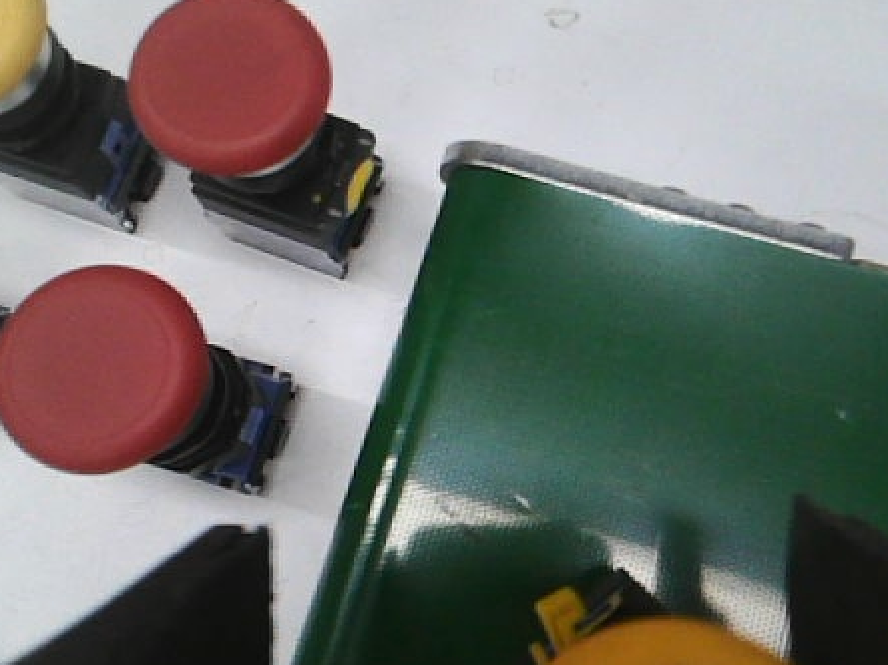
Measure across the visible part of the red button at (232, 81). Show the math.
True size: about 3.7 cm
Edge pixels: (130, 81), (329, 81)
Apparent size = 329 - 130 = 199 px
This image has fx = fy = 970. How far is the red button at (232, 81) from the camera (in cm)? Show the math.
Depth = focal length * true size / apparent size = 970 * 3.7 / 199 = 18.0 cm
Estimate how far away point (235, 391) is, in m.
0.212
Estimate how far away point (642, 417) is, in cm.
17.8
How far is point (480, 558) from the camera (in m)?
0.173
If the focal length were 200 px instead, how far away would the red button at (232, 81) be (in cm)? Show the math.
Depth = focal length * true size / apparent size = 200 * 3.7 / 199 = 3.7 cm
